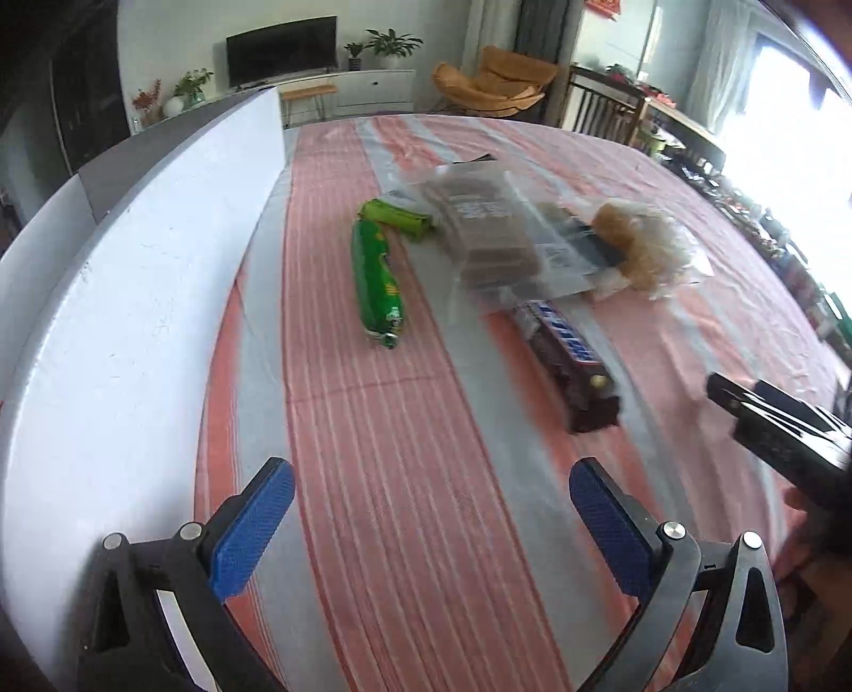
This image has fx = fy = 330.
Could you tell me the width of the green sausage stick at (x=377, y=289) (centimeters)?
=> 2.1
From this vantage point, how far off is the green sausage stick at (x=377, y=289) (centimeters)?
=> 16.4
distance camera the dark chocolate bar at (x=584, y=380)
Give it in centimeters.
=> 14.7
